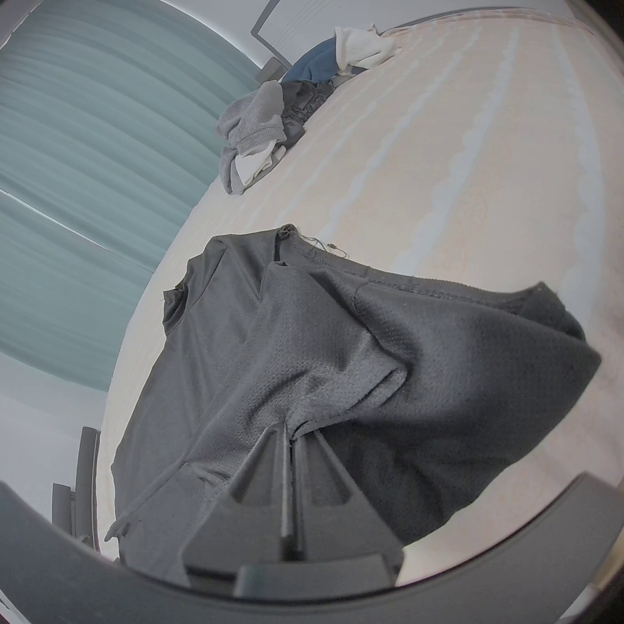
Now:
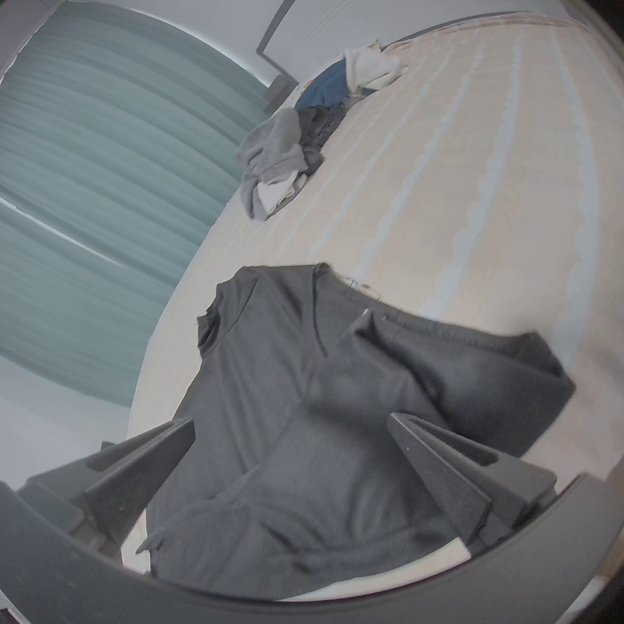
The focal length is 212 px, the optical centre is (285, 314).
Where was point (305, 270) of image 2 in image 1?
[270, 234]
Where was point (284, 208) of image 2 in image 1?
[261, 180]
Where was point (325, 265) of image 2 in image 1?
[290, 227]
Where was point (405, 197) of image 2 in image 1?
[382, 155]
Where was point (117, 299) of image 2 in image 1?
[98, 282]
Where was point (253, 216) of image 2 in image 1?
[230, 191]
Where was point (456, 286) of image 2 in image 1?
[436, 237]
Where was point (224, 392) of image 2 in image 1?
[183, 369]
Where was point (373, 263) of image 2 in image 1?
[342, 221]
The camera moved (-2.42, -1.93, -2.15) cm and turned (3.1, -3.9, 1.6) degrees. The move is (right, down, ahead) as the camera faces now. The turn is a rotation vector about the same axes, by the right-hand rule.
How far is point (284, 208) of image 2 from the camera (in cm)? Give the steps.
Same point in image 1: (261, 180)
Lens distortion: too large to triangulate
Depth ≈ 36.9 cm
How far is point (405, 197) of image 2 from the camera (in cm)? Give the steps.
Same point in image 1: (382, 155)
Lens distortion: too large to triangulate
Depth ≈ 16.6 cm
